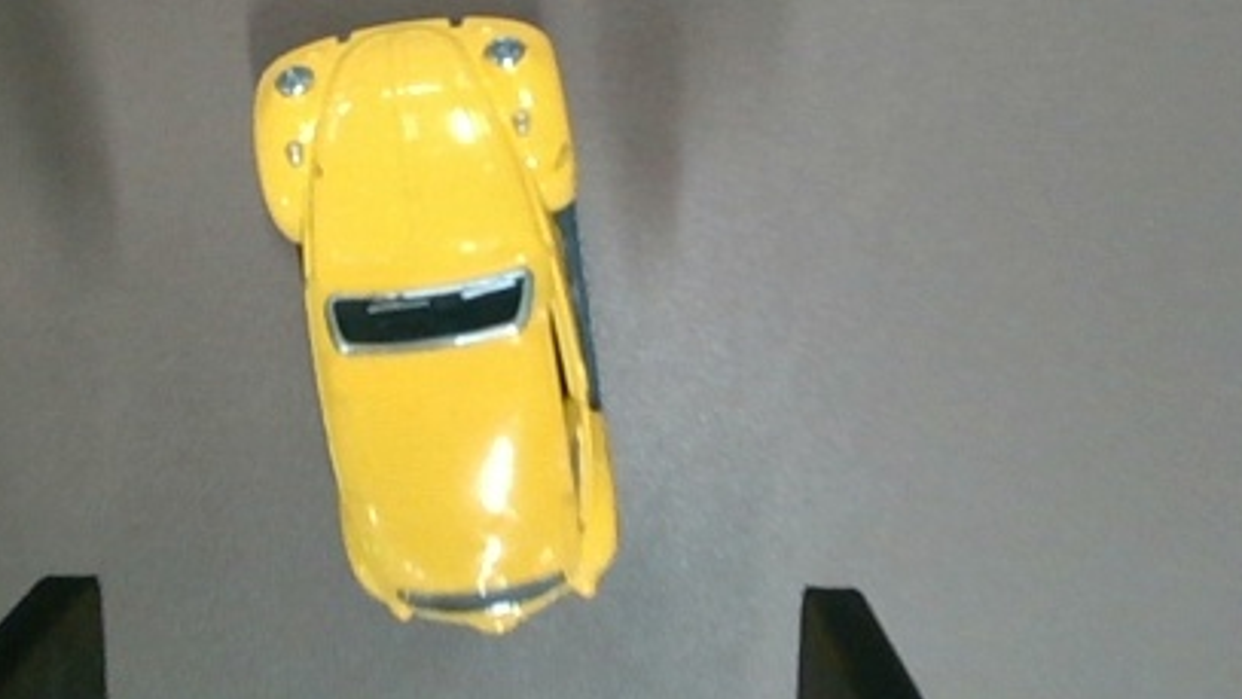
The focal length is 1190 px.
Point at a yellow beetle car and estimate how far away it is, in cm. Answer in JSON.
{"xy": [440, 315], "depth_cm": 17.2}
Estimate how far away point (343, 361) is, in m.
0.174
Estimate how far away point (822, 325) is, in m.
0.213
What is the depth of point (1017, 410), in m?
0.220
